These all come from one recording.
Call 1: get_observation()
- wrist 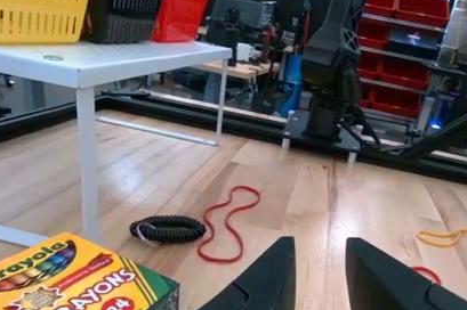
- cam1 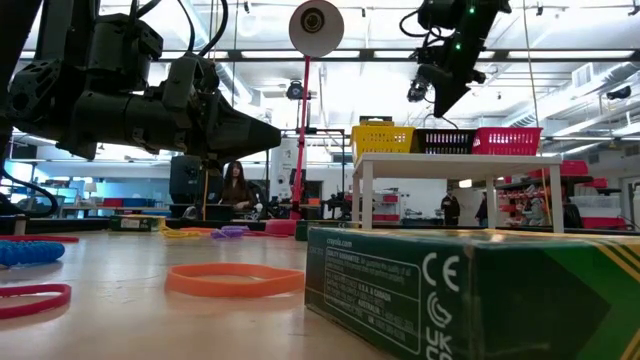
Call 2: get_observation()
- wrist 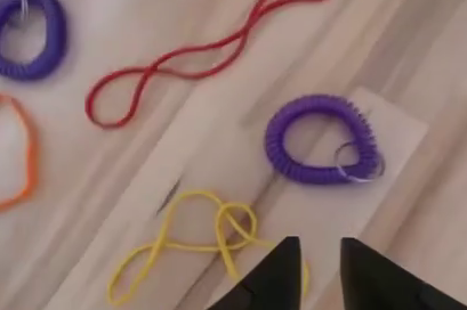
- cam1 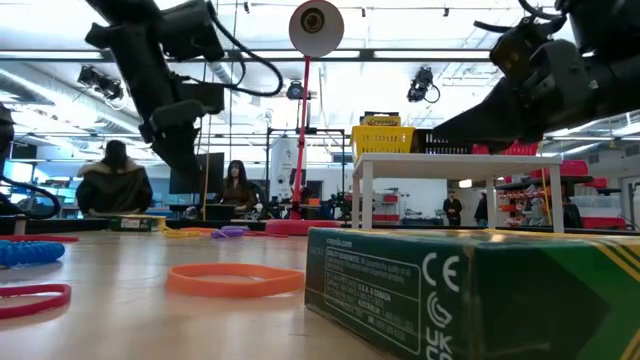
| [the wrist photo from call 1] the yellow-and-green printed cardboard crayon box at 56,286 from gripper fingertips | 17.1 cm. |
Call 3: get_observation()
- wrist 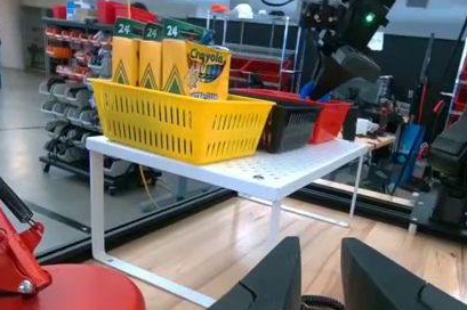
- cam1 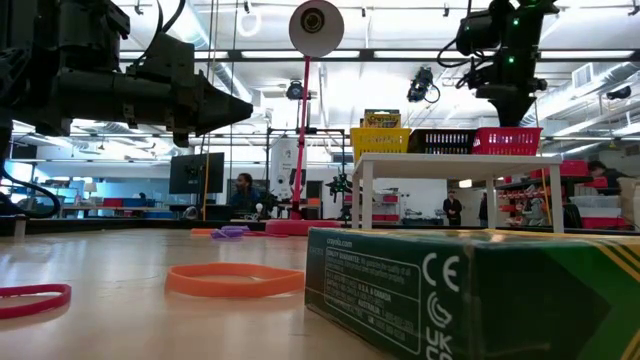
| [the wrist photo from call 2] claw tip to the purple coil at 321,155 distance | 8.4 cm. |
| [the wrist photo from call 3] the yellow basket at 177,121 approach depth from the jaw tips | 22.1 cm. |
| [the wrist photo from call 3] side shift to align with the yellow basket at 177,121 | Left 10.6 cm. |
